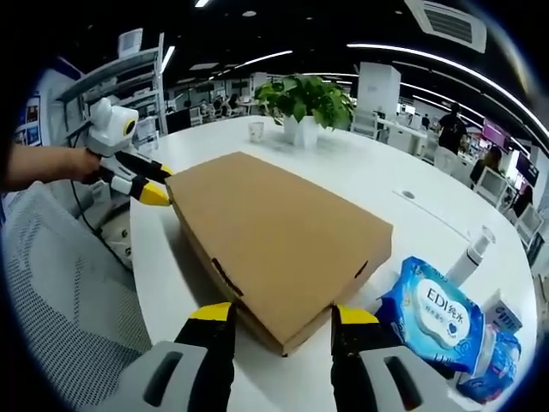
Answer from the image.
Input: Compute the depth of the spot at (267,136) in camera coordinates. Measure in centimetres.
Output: The camera is 79.7 centimeters from the spot at (267,136).
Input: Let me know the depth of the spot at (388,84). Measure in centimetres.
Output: Maybe 340.5 centimeters.
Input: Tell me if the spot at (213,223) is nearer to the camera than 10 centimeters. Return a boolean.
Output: false
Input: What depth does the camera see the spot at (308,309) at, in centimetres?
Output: Estimated at 9.3 centimeters.
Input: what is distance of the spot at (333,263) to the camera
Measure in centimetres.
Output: 11.8 centimeters or so.
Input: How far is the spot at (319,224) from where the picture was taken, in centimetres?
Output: 15.0 centimeters or so.
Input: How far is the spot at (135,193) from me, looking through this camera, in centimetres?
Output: The spot at (135,193) sits about 18.0 centimeters away.
